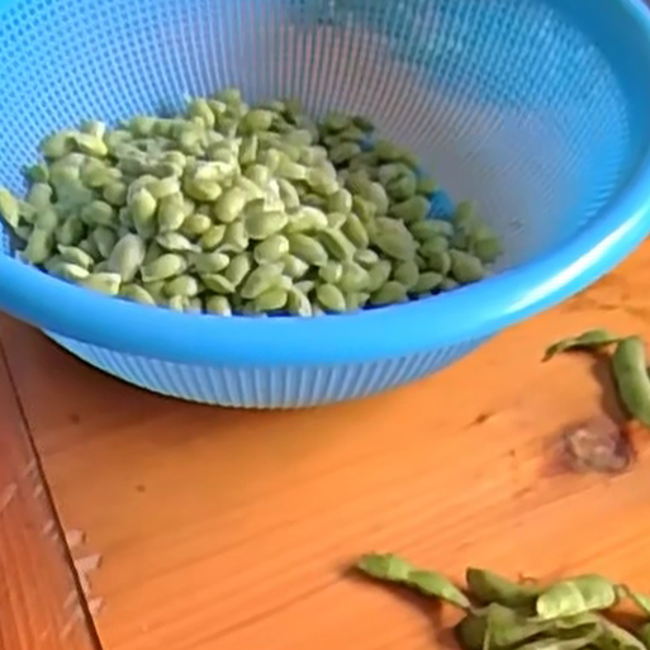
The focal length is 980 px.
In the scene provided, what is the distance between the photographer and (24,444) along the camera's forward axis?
354 millimetres

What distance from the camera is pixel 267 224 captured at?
1.186 feet

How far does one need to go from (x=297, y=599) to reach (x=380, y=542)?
36 millimetres

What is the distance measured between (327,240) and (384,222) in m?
0.048

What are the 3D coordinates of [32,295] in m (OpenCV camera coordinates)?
(-0.083, -0.008, 0.275)

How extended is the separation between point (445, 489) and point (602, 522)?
2.13 inches

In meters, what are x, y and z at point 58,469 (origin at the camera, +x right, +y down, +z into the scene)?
(-0.096, 0.052, 0.345)

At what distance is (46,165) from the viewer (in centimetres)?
42.3

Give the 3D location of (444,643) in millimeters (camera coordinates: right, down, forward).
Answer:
(37, 101, 304)

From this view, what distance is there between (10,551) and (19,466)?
1.37 inches

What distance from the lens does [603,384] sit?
387mm

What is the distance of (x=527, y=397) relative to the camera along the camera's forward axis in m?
0.380

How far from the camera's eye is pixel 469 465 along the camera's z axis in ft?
1.155

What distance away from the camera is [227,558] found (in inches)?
12.60

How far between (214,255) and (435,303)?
10.4 centimetres

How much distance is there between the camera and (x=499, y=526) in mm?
336

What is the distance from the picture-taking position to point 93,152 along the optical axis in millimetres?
431
